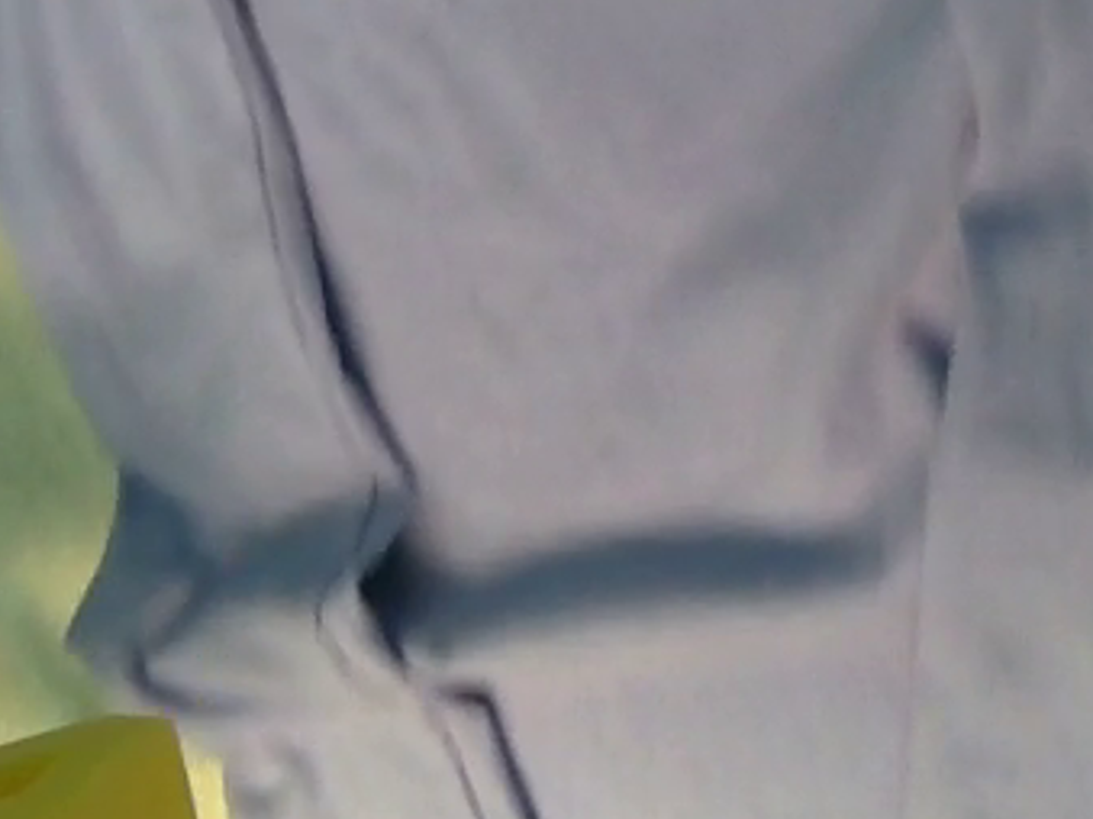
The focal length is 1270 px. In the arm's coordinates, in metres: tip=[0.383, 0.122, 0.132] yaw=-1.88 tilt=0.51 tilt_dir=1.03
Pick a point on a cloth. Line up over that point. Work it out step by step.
Cloth: at (720, 91)
Where the gripper would land: (1064, 292)
Gap right in the image: about -0.058 m
Gap up in the image: about 0.027 m
Image right, in the arm's axes = (cos(yaw), sin(yaw)) = (cos(-1.88), sin(-1.88)) = (-0.304, -0.953)
Image up, in the arm's axes = (-sin(yaw), cos(yaw)) = (0.953, -0.304)
Move = gap right * image right + gap up * image up = -0.058 * (-0.304, -0.953) + 0.027 * (0.953, -0.304) = (0.043, 0.047) m
New position = tip + move = (0.383, 0.122) + (0.043, 0.047) = (0.426, 0.169) m
Distance to move = sqrt(0.043^2 + 0.047^2) = 0.064 m
Lined up to begin with (within 0.02 m)? 0.064 >= 0.02, so no
